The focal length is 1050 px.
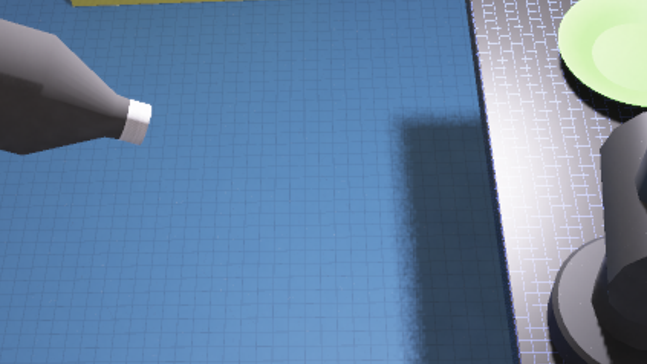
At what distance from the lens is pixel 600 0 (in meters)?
1.08

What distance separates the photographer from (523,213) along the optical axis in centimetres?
94.9

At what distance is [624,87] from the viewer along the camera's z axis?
1030 millimetres

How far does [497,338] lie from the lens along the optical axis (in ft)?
5.34

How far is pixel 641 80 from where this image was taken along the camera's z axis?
3.399ft

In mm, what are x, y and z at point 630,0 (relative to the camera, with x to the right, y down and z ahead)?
(309, -183, 1086)

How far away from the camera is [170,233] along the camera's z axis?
175.6 cm

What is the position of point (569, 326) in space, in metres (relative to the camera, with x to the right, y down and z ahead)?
(0.193, 0.114, 0.840)

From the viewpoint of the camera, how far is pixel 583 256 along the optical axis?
0.88 m

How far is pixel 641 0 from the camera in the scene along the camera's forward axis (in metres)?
1.09

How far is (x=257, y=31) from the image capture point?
204.1cm

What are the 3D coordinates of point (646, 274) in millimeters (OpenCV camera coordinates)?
(213, 62, 711)
